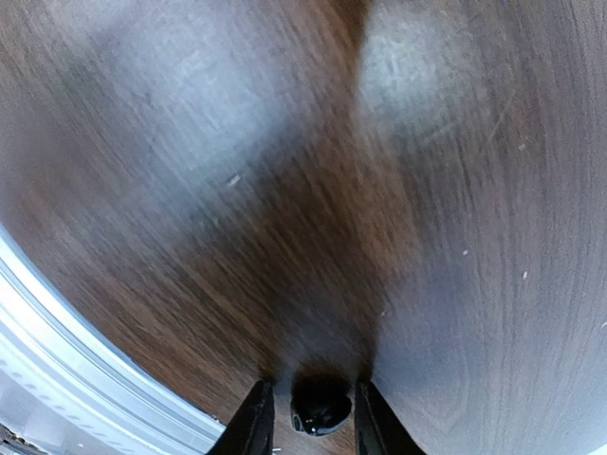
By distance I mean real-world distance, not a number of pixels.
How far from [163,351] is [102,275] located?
0.102 feet

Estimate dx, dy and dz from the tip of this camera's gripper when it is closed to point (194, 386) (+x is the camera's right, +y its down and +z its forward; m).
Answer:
(-0.041, 0.001, 0.004)

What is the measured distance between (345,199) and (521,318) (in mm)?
64

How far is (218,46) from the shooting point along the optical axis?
0.138 feet

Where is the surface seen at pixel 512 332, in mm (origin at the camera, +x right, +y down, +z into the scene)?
(59, 31, 77)

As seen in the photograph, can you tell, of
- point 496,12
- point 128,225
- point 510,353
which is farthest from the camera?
point 510,353

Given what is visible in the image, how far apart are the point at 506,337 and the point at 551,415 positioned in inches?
4.69

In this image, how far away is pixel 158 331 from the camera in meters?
0.080

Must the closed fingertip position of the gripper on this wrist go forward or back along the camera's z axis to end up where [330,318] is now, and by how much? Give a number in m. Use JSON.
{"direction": "back", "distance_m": 0.019}

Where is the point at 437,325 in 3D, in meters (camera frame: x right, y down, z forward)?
(0.033, 0.025, 0.074)

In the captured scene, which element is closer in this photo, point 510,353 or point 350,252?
point 350,252

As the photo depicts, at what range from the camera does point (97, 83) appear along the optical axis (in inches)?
1.75

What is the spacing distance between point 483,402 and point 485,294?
0.070 m

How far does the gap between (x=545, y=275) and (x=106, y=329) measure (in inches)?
4.91

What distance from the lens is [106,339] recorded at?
0.282 feet

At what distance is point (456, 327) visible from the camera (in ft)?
0.245

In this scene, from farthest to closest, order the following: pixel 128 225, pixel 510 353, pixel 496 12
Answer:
pixel 510 353
pixel 128 225
pixel 496 12

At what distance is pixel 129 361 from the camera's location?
0.092m

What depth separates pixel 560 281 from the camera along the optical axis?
0.216 ft

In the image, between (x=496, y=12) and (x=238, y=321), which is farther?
(x=238, y=321)

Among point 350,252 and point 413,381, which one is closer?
point 350,252

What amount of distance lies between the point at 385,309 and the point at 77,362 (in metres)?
0.120

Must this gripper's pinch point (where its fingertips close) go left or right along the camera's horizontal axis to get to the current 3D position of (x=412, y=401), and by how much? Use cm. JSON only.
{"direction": "right", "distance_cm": 3.5}

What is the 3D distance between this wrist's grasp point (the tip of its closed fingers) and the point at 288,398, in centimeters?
1.0

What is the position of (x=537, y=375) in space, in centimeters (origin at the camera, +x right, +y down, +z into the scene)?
(8.9, 5.8, 9.3)

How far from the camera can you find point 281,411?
0.103 meters

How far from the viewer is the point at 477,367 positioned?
8.6cm
